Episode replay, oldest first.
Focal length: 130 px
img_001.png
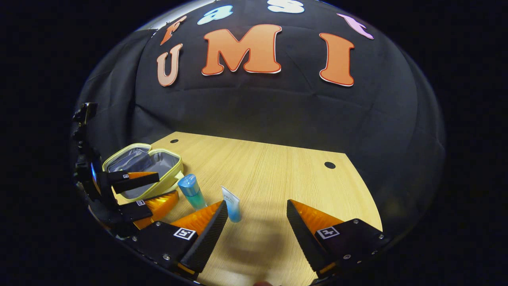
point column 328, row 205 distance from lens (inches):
11.7
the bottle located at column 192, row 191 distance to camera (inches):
8.3
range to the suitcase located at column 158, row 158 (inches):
17.0
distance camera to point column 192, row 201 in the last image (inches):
8.8
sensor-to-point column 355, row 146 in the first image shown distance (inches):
19.8
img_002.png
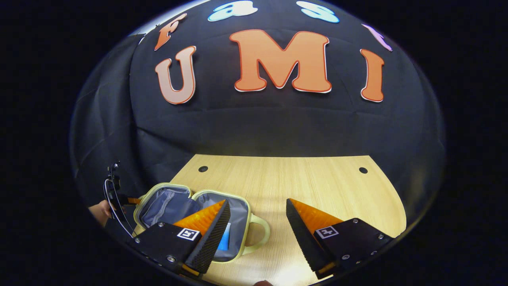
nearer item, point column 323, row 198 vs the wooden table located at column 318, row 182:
point column 323, row 198
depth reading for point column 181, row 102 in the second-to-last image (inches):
23.1
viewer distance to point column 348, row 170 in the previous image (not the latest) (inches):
17.2
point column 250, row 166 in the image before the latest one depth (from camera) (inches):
18.9
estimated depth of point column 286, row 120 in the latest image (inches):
19.0
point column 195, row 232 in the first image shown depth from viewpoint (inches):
2.6
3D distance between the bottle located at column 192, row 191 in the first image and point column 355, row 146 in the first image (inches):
27.4
